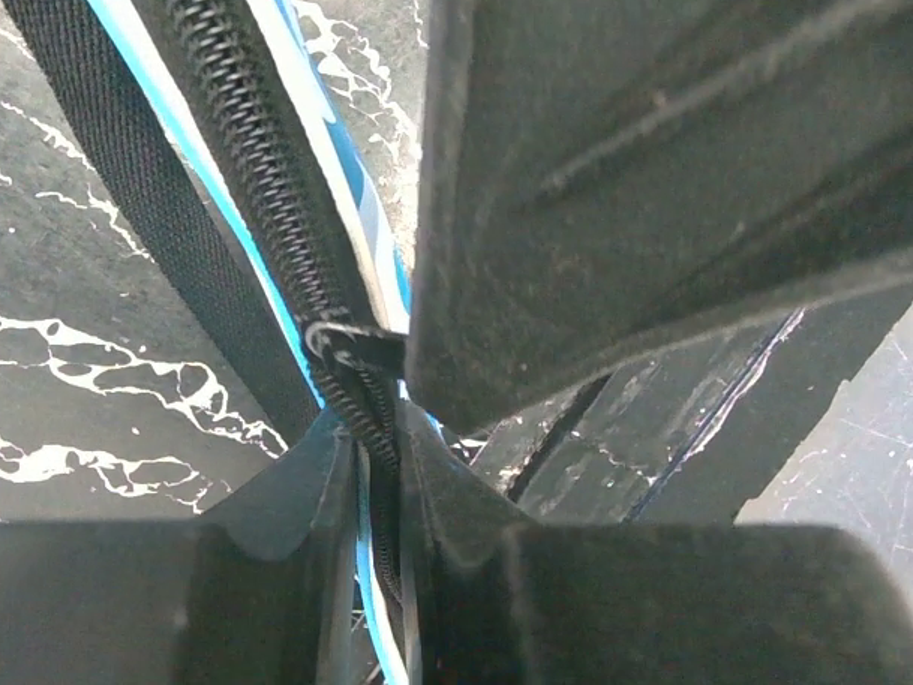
Prompt: If the gripper were to line up with the zip, would it shift left or right?
Response: left

